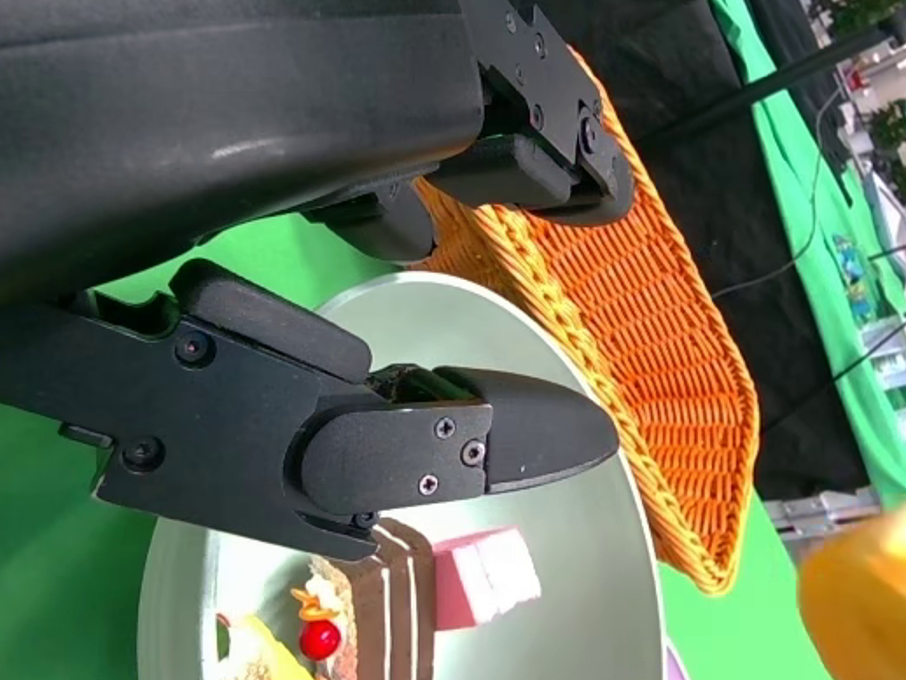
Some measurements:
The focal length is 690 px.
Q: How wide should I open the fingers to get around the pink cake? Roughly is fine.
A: I'd estimate 4 centimetres.
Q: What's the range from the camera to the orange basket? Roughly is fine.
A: Approximately 48 centimetres.
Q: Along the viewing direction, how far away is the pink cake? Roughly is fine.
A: It's roughly 25 centimetres from the lens.
